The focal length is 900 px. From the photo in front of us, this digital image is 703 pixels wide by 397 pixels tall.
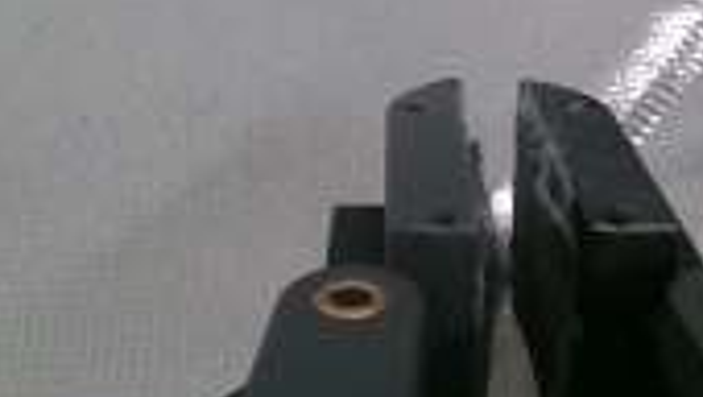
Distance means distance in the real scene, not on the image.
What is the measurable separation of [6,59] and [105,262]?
0.117ft

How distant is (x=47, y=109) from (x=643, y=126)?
0.273 feet

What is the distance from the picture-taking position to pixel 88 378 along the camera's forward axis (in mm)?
100

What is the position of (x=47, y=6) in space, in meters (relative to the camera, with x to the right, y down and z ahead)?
(-0.046, -0.029, 0.137)

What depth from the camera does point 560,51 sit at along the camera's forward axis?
129 millimetres

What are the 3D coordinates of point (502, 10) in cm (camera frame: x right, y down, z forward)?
(2.4, -3.0, 14.1)

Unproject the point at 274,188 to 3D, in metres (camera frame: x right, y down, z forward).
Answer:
(-0.010, -0.001, 0.117)

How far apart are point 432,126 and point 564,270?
0.84 inches

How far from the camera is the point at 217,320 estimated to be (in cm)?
10.3

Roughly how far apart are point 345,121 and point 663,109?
1.67 inches

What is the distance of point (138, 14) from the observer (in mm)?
138

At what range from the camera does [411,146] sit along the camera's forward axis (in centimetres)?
9.0

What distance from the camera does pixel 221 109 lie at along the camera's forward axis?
0.436 ft

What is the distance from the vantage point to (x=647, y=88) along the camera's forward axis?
0.396 feet

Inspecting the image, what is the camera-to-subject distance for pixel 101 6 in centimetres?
13.8

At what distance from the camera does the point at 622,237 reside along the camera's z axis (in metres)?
0.077
